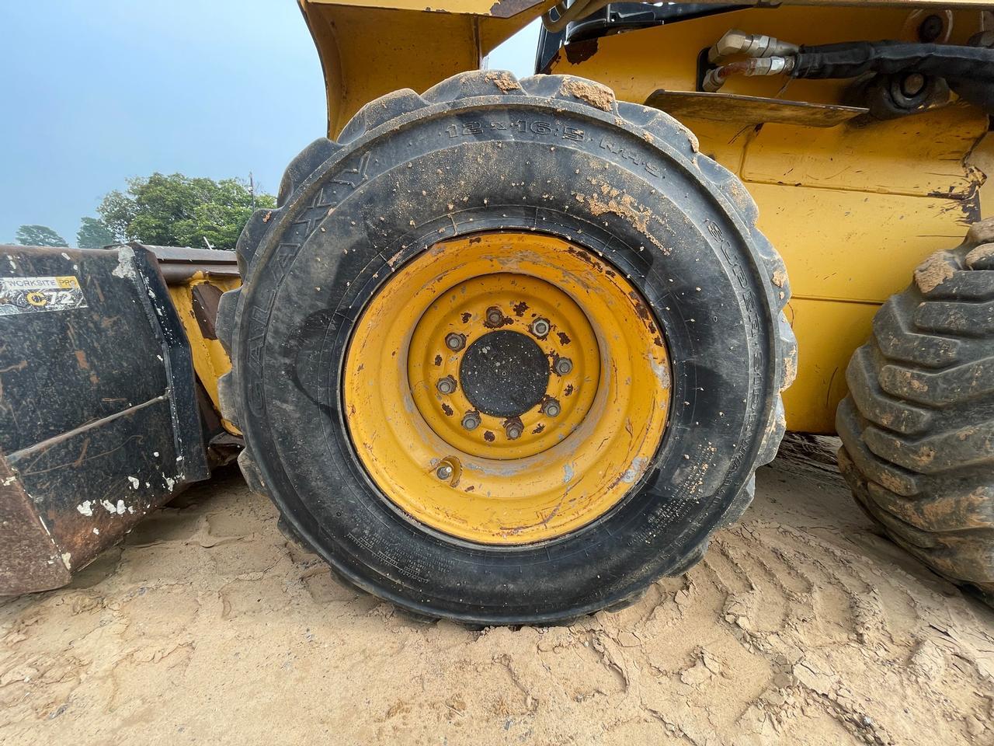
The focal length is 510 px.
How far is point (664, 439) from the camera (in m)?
0.79
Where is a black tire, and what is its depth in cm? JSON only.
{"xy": [509, 191], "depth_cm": 71.7}
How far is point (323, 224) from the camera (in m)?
0.72
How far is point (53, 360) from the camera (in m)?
0.83
